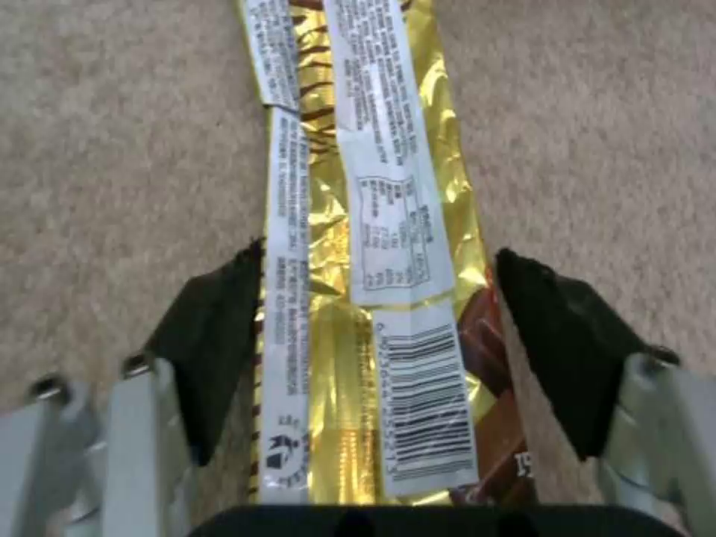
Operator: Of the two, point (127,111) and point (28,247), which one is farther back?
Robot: point (127,111)
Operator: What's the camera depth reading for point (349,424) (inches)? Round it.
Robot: 4
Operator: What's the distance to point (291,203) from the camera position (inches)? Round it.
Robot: 5
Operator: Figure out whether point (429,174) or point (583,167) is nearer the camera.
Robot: point (429,174)
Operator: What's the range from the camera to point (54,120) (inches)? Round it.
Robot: 6
